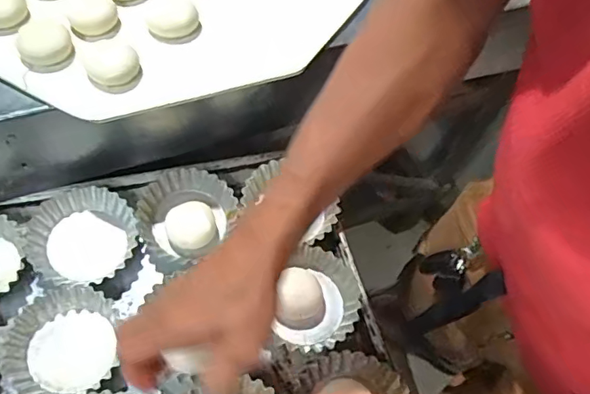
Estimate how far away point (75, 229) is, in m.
0.477
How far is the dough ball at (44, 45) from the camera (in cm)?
47.1
